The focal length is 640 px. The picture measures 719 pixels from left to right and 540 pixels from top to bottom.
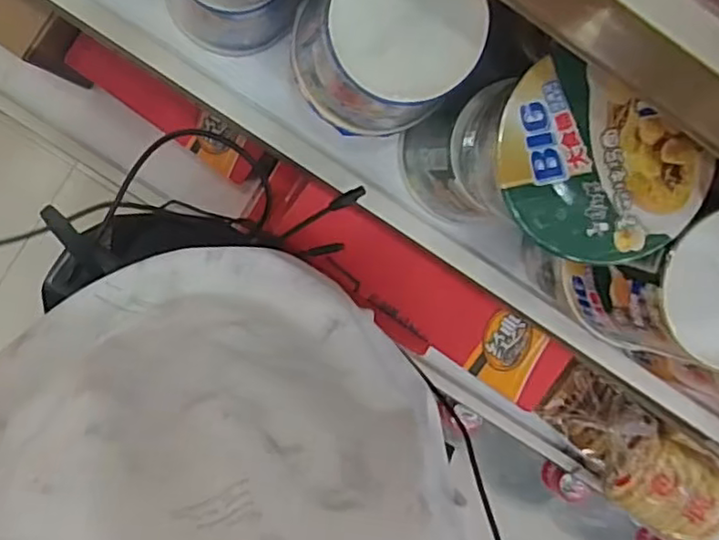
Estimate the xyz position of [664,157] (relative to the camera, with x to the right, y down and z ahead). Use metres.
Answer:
(0.198, -0.076, 0.445)

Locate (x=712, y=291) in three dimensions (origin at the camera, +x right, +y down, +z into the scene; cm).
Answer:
(23.5, 1.2, 46.8)

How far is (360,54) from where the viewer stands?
1.359 feet

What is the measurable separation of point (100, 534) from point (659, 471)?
3.313 feet

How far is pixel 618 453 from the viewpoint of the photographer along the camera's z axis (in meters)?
1.020

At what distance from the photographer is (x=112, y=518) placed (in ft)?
0.721

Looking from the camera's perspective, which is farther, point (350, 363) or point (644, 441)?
point (644, 441)

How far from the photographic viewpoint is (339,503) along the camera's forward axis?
0.975 feet

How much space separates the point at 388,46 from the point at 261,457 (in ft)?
0.889

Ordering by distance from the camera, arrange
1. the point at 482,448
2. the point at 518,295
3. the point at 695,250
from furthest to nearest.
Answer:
the point at 482,448 > the point at 518,295 > the point at 695,250

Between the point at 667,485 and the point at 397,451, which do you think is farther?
the point at 667,485

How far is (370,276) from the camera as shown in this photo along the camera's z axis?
0.677 m

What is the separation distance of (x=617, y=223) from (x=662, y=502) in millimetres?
773

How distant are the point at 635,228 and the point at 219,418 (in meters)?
0.302

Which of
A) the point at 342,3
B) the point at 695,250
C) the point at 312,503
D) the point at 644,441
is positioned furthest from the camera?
the point at 644,441

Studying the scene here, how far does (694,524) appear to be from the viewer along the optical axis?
108.4 centimetres

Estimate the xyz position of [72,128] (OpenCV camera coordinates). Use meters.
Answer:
(-0.447, -0.220, 0.928)

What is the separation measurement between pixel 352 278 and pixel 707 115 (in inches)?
13.47

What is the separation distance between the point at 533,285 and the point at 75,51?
0.583 metres

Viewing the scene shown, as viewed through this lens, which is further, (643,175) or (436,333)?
(436,333)

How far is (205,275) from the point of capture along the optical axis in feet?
1.551

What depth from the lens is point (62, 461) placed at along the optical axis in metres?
0.234

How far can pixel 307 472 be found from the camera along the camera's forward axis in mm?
309
